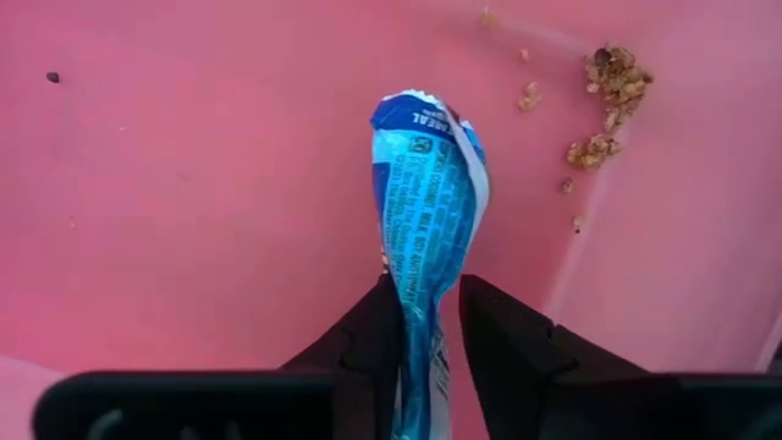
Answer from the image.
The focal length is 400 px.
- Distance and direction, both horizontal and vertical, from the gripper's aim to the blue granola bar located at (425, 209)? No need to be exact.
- left by 0 centimeters, up by 3 centimeters
